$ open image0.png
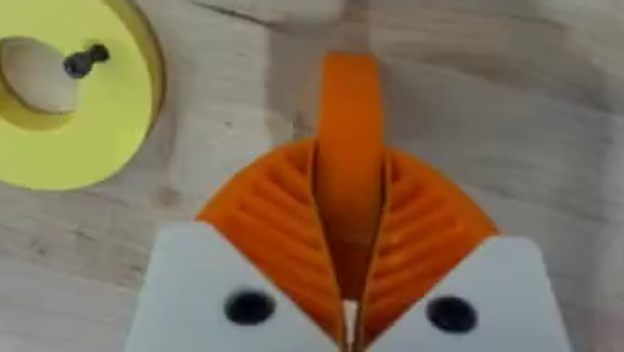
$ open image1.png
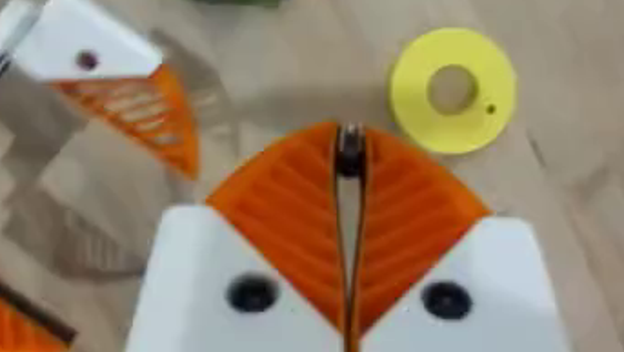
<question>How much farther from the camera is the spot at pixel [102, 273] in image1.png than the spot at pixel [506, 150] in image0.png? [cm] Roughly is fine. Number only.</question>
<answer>22</answer>
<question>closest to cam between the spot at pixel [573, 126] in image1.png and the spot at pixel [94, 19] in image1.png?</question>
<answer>spot at pixel [94, 19] in image1.png</answer>
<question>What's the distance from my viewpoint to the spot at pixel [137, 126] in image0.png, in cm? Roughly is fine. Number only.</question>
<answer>25</answer>
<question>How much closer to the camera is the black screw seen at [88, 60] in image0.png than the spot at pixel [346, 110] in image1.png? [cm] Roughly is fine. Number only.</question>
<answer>25</answer>
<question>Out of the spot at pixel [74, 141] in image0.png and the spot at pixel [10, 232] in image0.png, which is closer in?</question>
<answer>spot at pixel [74, 141] in image0.png</answer>
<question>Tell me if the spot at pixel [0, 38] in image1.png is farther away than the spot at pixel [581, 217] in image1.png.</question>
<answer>no</answer>
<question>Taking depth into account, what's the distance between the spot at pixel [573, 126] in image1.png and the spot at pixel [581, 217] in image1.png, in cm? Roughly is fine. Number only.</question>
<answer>7</answer>
